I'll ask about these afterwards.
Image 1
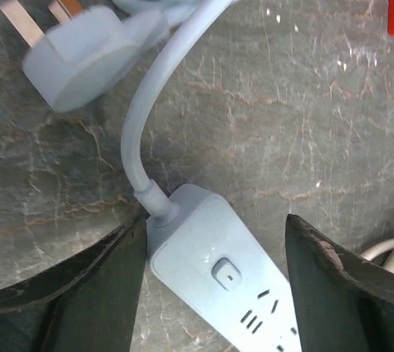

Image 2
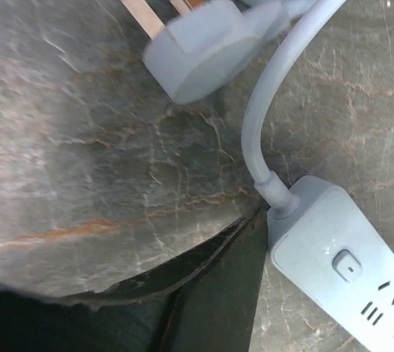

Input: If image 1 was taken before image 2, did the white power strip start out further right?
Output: no
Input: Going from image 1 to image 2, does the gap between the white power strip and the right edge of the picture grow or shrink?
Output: shrink
